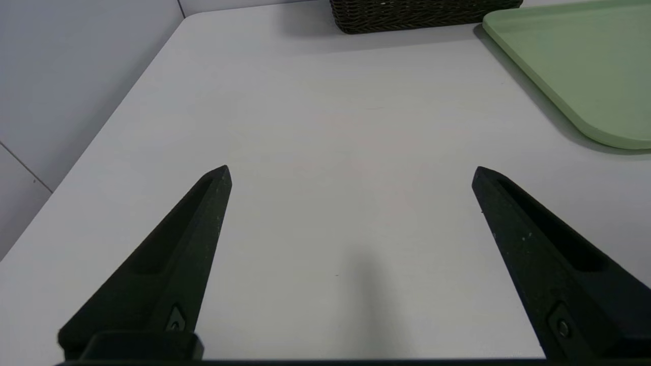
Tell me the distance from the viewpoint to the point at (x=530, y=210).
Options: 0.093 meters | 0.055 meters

0.093 meters

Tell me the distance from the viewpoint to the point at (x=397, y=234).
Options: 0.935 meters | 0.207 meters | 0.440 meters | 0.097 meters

0.207 meters

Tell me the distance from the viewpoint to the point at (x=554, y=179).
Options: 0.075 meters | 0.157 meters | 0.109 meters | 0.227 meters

0.227 meters

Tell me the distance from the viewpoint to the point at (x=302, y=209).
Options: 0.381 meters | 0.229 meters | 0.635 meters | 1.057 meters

0.229 meters

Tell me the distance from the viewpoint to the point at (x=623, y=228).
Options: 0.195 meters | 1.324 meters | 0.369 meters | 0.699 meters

0.195 meters

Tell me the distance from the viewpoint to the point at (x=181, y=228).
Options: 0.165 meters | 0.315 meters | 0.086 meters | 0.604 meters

0.086 meters

